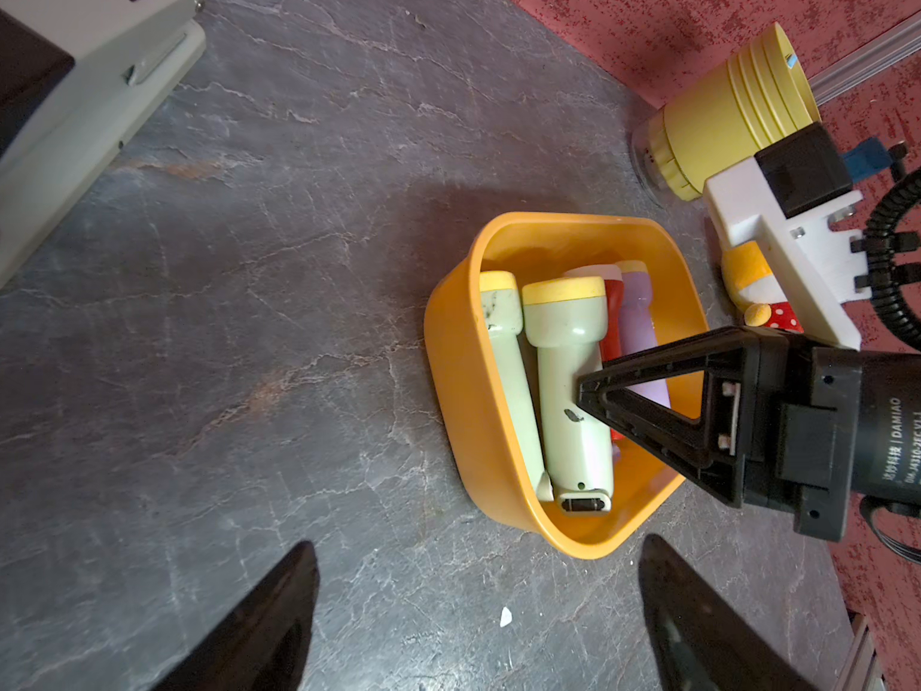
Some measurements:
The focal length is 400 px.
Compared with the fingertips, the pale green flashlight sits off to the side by 5 centimetres right.
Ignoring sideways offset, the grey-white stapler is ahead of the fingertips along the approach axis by 8 centimetres.
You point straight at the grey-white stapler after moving 13 centimetres left and 9 centimetres up.
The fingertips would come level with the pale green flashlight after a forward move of 13 centimetres.
